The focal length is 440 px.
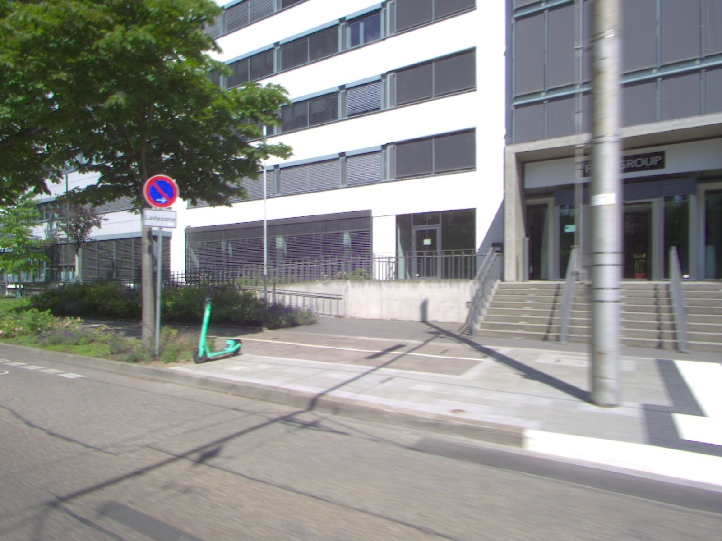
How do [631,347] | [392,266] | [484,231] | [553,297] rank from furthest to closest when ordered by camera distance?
[392,266] → [484,231] → [631,347] → [553,297]

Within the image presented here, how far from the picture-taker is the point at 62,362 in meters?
8.78

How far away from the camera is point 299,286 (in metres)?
16.9

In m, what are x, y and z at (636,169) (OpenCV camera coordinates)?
(8.32, -2.93, 13.83)

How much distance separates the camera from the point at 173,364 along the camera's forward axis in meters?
7.78

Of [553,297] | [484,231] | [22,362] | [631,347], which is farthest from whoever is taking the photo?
[484,231]

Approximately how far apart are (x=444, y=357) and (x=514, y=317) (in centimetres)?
365

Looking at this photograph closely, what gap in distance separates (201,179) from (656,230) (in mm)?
12950

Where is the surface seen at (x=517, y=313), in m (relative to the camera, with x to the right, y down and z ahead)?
(3.97, 1.04, 11.42)

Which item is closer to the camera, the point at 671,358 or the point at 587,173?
the point at 671,358

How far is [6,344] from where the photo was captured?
10.3m

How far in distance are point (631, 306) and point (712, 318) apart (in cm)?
145

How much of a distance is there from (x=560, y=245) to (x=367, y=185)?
1538 centimetres

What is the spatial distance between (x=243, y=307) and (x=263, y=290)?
369 centimetres

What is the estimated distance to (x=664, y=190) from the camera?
529 inches

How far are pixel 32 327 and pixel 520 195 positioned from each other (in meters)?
15.9

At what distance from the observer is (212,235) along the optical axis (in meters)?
25.4

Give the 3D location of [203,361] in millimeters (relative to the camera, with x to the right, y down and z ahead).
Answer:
(-2923, 1625, 8078)

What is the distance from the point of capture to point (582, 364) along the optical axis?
7.69 meters

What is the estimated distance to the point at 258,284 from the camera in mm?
17982

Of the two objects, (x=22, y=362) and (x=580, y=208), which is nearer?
(x=22, y=362)

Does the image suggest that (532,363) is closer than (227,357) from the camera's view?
Yes

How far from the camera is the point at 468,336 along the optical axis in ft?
35.8
